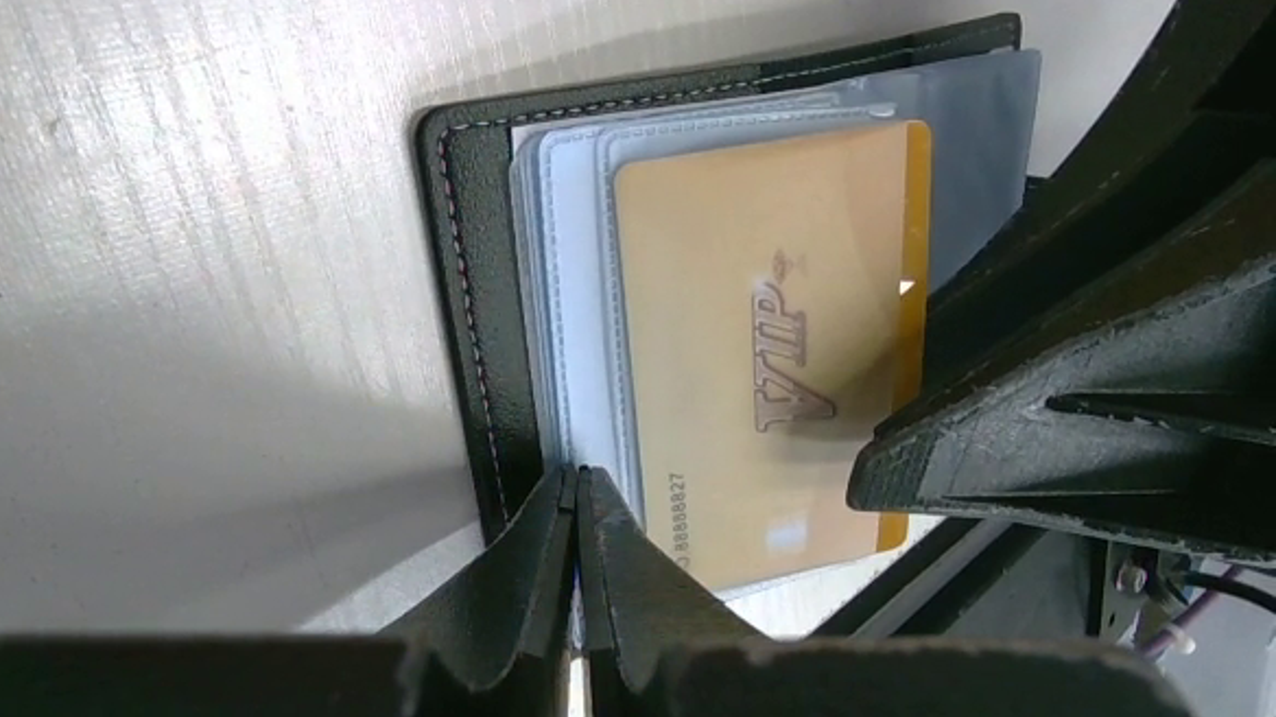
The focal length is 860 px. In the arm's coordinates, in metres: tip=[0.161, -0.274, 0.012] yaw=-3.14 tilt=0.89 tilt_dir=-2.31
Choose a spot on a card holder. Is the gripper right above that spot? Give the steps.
Card holder: at (462, 140)
Where the gripper would land: (563, 479)
Gap right in the image ≈ -0.020 m
Gap up in the image ≈ 0.058 m
Image right, in the arm's axes = (cos(yaw), sin(yaw)) = (cos(-3.14), sin(-3.14)) = (-1.000, -0.002)
Image up, in the arm's axes = (-sin(yaw), cos(yaw)) = (0.002, -1.000)
Move = gap right × image right + gap up × image up = -0.020 × (-1.000, -0.002) + 0.058 × (0.002, -1.000) = (0.020, -0.058) m
Goal = tip + move = (0.161, -0.274) + (0.020, -0.058) = (0.181, -0.332) m
Distance to move = √(0.020² + (-0.058)²) = 0.061 m
Lined up (within 0.02 m)? 0.061 ≥ 0.02, so no
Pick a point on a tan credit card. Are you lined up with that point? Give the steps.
Tan credit card: at (774, 256)
Where the gripper would land: (563, 479)
Gap right in the image ≈ 0.026 m
Gap up in the image ≈ 0.040 m
Image right, in the arm's axes = (cos(yaw), sin(yaw)) = (cos(-3.14), sin(-3.14)) = (-1.000, -0.002)
Image up, in the arm's axes = (-sin(yaw), cos(yaw)) = (0.002, -1.000)
Move = gap right × image right + gap up × image up = 0.026 × (-1.000, -0.002) + 0.040 × (0.002, -1.000) = (-0.026, -0.040) m
Goal = tip + move = (0.161, -0.274) + (-0.026, -0.040) = (0.135, -0.314) m
Distance to move = √((-0.026)² + (-0.040)²) = 0.048 m
Lined up (within 0.02 m)? 0.048 ≥ 0.02, so no
